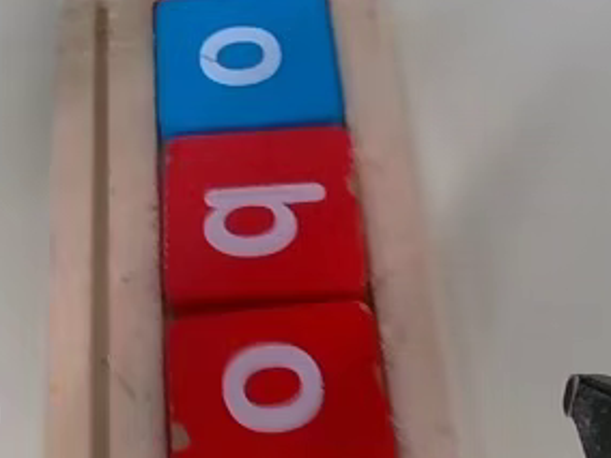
Can you tell me whether the spot at (214, 358) or the spot at (239, 132) is closer to the camera? Answer: Closer: the spot at (214, 358)
What's the camera's distance to the spot at (435, 330)? Answer: I'd estimate 0.136m.
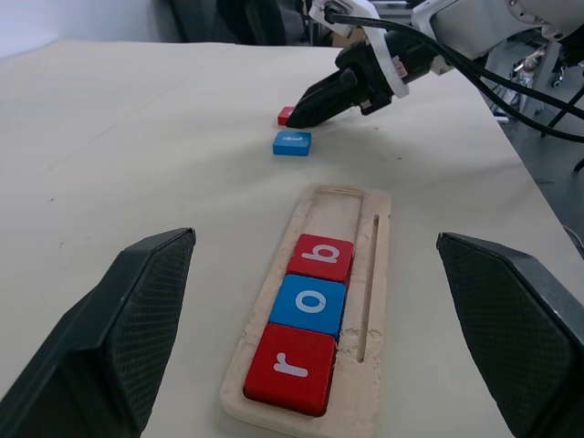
Can you tell me whether the spot at (102, 293) or the spot at (276, 119) is closer to the camera? Answer: Closer: the spot at (102, 293)
What's the camera's distance to the spot at (292, 413)? Answer: I'd estimate 0.137m.
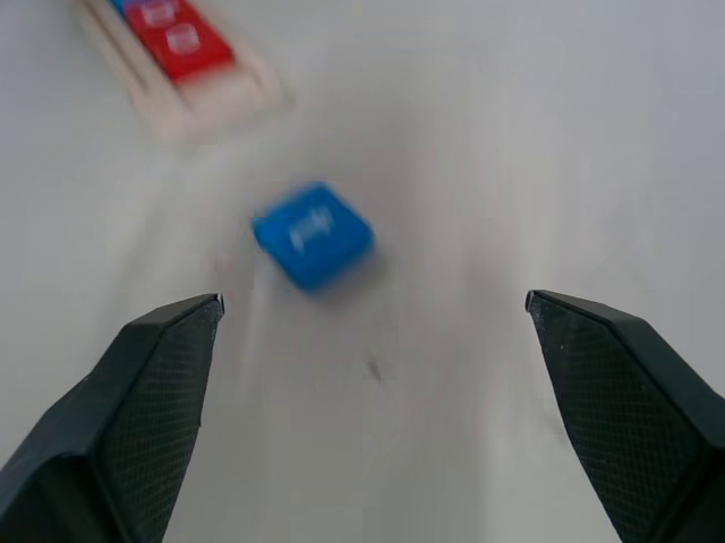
Can you tell me whether the spot at (168, 203) or the spot at (566, 303) is closer to the camera? Answer: Closer: the spot at (566, 303)
What's the camera's distance to the spot at (242, 121)? Answer: I'd estimate 0.217m.
